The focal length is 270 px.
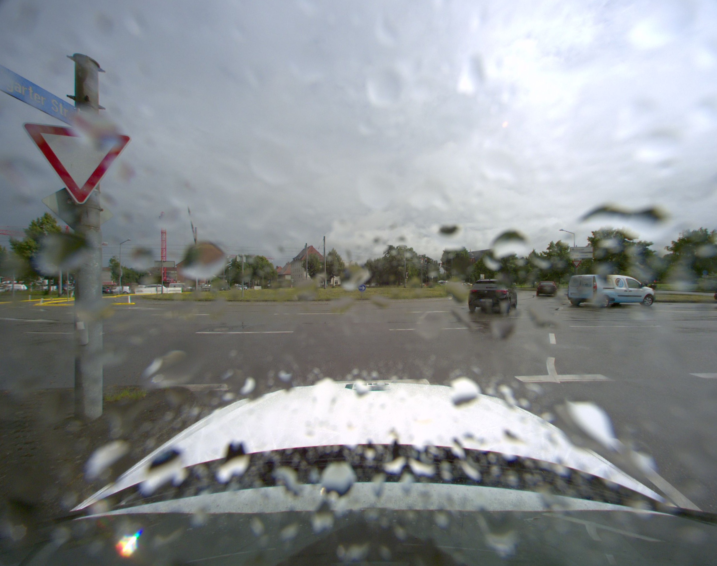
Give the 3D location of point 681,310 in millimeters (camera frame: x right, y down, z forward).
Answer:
(15331, 1385, 12932)

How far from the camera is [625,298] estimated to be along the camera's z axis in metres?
14.9

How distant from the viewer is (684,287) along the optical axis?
42.4 meters

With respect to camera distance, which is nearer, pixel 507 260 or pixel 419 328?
pixel 419 328

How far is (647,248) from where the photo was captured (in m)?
37.2

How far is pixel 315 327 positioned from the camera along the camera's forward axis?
8880 millimetres

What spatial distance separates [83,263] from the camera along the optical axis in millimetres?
51178

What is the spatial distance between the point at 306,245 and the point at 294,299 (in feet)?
110

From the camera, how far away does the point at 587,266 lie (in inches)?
1692

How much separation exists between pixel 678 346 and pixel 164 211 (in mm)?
10035

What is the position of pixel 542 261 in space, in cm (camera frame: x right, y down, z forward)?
(3335, -359, 4991)

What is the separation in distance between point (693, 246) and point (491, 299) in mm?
68637

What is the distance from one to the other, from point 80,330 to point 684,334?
1790 centimetres

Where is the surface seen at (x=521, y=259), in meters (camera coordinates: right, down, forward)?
(34.24, -4.77, 58.32)

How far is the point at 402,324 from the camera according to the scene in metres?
9.12

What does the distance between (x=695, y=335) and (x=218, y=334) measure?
1331 centimetres

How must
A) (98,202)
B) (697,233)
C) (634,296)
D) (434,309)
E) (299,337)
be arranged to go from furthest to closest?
(697,233) > (634,296) > (434,309) > (299,337) > (98,202)

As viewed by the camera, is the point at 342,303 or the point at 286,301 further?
the point at 286,301

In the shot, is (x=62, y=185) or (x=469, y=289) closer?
(x=62, y=185)

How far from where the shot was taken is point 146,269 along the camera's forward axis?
2.99m

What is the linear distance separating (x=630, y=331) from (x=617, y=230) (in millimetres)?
44629

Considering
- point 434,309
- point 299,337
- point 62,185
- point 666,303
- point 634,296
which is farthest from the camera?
point 666,303

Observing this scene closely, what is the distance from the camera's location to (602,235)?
1578 inches
